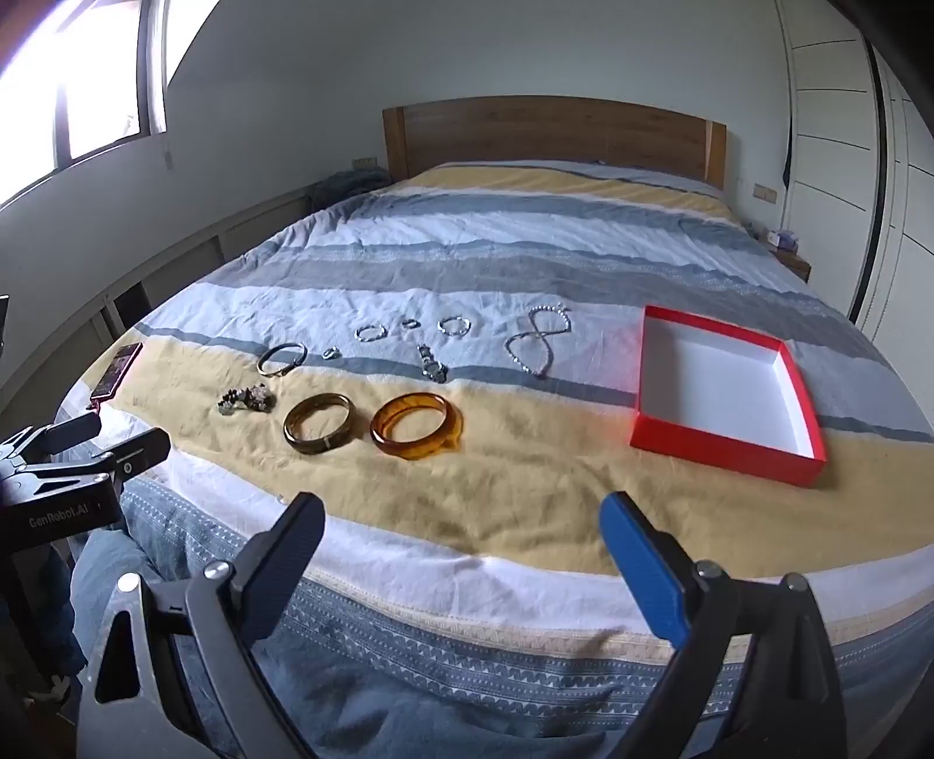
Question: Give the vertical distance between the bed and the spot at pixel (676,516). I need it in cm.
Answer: 0.0

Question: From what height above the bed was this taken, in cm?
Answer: 22.2

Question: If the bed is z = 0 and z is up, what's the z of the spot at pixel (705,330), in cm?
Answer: 2.3

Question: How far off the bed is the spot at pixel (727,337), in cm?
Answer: 2.2

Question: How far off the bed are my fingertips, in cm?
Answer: 11.0

